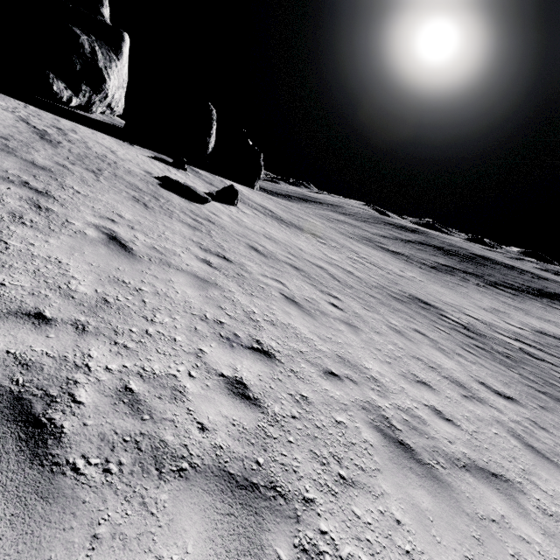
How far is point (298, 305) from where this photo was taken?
7.30 m

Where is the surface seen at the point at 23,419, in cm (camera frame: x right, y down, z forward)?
(-189, 103, 206)

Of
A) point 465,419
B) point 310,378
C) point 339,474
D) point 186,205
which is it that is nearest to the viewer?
point 339,474

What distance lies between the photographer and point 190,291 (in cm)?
511

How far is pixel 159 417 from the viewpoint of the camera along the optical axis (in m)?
2.59

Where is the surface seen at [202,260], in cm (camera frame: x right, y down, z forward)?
(-191, -49, 691)

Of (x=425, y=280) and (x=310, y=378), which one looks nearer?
(x=310, y=378)

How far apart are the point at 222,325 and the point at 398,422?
10.5 ft

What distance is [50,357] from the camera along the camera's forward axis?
103 inches

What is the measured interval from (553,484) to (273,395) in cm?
537

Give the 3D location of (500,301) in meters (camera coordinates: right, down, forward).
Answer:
(22.25, 2.17, 28.31)

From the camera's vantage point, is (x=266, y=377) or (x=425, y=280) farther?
(x=425, y=280)

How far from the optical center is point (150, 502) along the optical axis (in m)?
1.97

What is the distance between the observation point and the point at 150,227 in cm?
727

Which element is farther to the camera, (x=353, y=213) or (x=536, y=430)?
(x=353, y=213)

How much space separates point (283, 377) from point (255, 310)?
1.93 metres

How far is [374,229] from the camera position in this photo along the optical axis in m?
53.6

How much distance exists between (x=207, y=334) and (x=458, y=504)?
3.84 m

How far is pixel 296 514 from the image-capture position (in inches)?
93.4

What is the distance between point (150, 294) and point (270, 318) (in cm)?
233

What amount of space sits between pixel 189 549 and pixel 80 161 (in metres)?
12.1

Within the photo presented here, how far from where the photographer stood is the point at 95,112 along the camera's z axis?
8.51ft

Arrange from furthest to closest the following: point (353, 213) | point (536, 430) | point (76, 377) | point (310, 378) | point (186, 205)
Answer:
point (353, 213) → point (186, 205) → point (536, 430) → point (310, 378) → point (76, 377)
